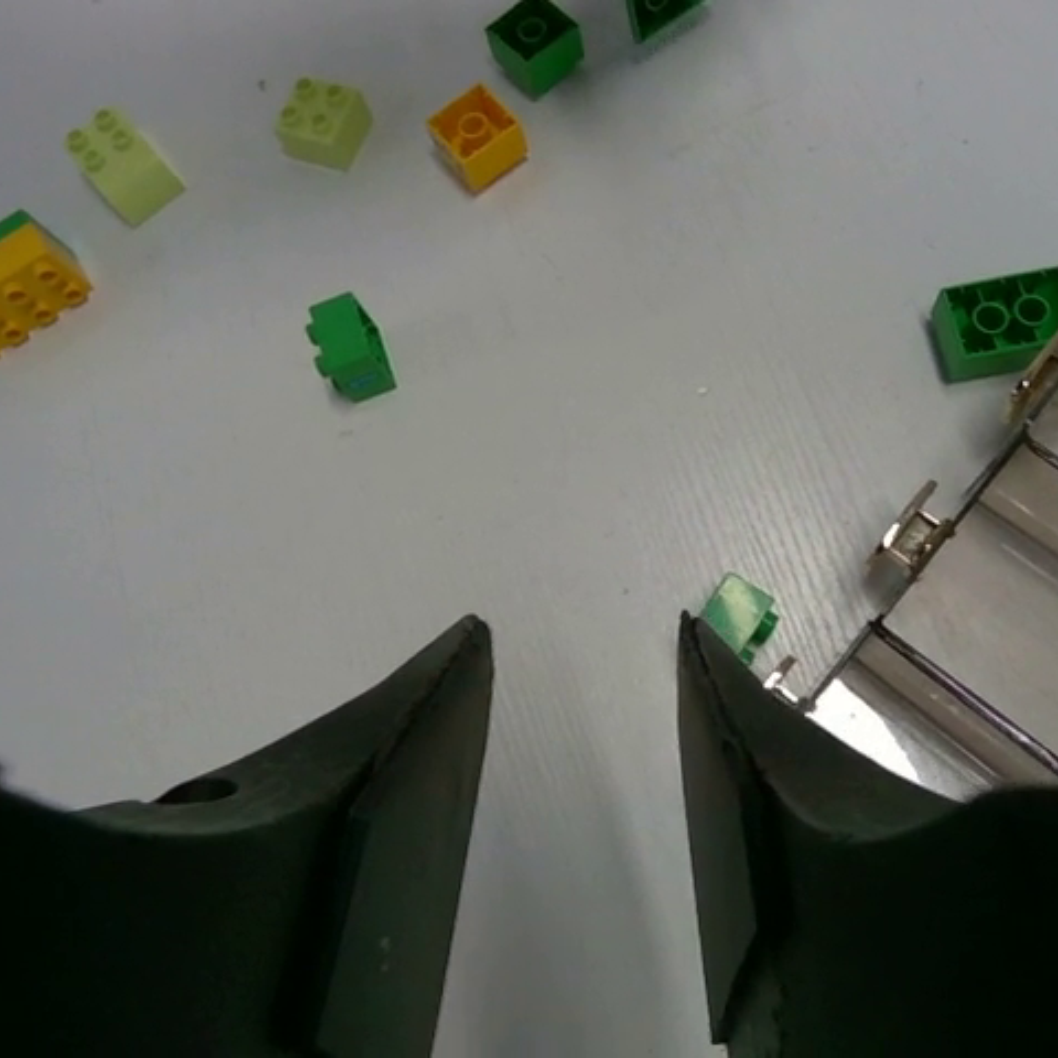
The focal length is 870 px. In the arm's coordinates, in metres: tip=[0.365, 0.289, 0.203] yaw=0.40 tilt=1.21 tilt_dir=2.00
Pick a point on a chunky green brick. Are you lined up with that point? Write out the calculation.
Chunky green brick: pixel (995, 325)
Where the gripper would land, going straight down: (640, 740)
Gap right in the image ~ 0.141 m
Gap up in the image ~ 0.160 m
Image right, in the arm's axes = (cos(yaw), sin(yaw)) = (cos(0.40), sin(0.40)) = (0.921, 0.389)
Image up, in the arm's axes = (-sin(yaw), cos(yaw)) = (-0.389, 0.921)
Move = gap right * image right + gap up * image up = 0.141 * (0.921, 0.389) + 0.160 * (-0.389, 0.921) = (0.068, 0.202) m
New position = tip + move = (0.365, 0.289) + (0.068, 0.202) = (0.433, 0.491) m
Distance to move = sqrt(0.068**2 + 0.202**2) = 0.213 m
Lined up (within 0.02 m)? 0.213 >= 0.02, so no
